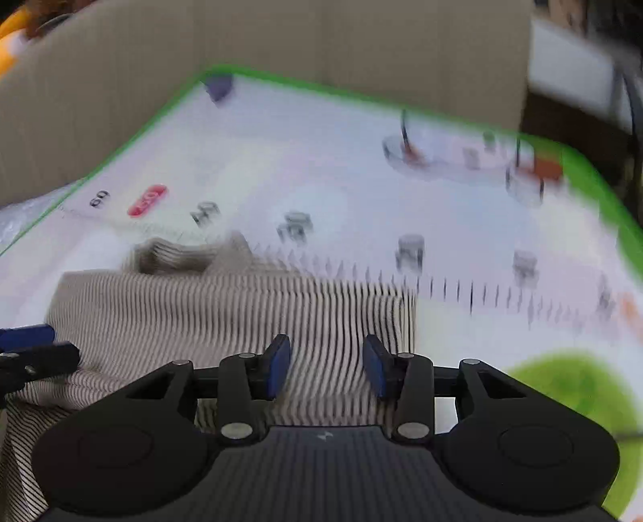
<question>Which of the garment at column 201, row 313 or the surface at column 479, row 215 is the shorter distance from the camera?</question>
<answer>The garment at column 201, row 313</answer>
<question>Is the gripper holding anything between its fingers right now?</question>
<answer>No, its fingers are open with nothing clamped between them, though they are very near the striped fabric.</answer>
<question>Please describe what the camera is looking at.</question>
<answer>A black gripper with blue-tipped fingers is over a piece of striped grey and off-white fabric. The fabric lies on a pale printed surface with a green border, ruler-like marks and small printed pictures. A plain brownish-grey panel stands behind it, and part of another black and blue device shows at the left edge.</answer>
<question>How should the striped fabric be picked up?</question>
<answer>Pinch a raised fold or an edge gently and lift slowly so that the cloth doesn't slip or bunch up further.</answer>
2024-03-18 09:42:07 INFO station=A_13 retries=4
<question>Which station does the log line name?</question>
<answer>The log line names station A_13.</answer>
